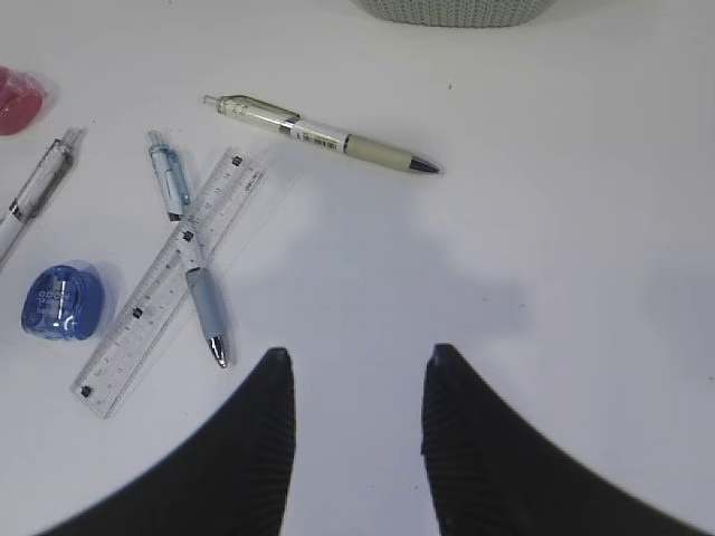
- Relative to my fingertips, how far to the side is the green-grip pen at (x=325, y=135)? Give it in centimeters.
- 1.2 cm to the left.
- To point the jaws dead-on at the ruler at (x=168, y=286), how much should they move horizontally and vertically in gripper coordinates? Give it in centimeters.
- 10.0 cm to the left, 7.4 cm down.
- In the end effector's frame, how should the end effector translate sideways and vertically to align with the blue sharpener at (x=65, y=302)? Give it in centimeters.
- 15.2 cm to the left, 7.7 cm down.
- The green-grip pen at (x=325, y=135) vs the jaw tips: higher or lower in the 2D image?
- Higher.
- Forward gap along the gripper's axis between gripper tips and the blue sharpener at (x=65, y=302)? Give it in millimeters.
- Approx. 162 mm.
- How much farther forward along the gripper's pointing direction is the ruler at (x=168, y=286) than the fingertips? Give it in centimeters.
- Approx. 17.3 cm.
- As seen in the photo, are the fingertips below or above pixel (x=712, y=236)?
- Below.
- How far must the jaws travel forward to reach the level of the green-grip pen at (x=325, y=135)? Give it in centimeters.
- Approx. 21.2 cm.
